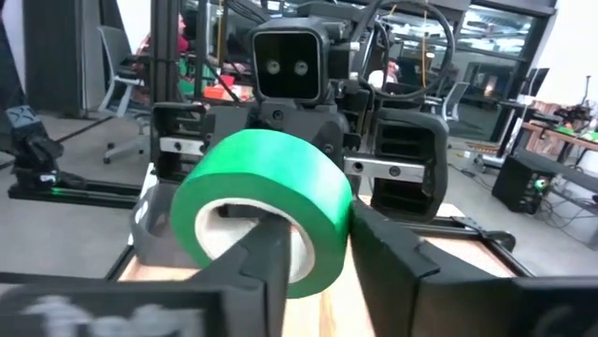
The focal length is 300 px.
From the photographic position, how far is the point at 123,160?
8.985 ft

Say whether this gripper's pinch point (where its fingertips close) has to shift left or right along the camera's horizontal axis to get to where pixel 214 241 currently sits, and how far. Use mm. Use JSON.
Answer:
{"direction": "left", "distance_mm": 41}

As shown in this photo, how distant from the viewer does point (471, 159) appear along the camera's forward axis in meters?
4.55

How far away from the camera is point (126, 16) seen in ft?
11.05

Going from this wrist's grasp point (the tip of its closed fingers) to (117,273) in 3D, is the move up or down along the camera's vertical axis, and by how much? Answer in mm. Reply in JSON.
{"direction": "down", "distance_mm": 143}

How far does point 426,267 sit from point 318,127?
103 mm

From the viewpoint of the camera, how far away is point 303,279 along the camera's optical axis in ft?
0.34

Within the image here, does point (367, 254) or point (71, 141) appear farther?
point (71, 141)

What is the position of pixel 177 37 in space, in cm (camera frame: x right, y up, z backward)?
(-20.0, 21.4, -50.4)

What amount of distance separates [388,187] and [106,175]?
2750 mm

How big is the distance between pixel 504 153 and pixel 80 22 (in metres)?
5.82

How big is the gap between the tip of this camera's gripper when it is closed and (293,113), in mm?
80

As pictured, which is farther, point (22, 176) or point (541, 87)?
point (541, 87)

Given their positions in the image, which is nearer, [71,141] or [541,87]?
[71,141]

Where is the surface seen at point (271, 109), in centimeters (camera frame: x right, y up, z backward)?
(-1.6, 3.4, -18.4)

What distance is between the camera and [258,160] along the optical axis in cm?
9.2

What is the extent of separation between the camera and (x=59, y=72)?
335.5 centimetres

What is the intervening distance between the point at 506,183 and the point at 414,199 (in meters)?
3.74

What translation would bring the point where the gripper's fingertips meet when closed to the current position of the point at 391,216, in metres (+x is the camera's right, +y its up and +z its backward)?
(0.046, -0.011, -0.072)

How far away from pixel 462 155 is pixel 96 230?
4729 millimetres

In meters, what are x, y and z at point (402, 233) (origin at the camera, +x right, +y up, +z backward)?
(0.029, -0.018, -0.083)

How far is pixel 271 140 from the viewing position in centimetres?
10.0

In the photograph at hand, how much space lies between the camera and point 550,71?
391.7cm

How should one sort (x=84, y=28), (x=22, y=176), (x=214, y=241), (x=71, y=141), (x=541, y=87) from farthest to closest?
1. (x=541, y=87)
2. (x=84, y=28)
3. (x=71, y=141)
4. (x=22, y=176)
5. (x=214, y=241)

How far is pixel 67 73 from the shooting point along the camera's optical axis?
3382 millimetres

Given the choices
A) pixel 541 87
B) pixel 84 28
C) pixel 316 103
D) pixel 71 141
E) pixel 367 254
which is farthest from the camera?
pixel 541 87

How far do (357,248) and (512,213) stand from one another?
3685 mm
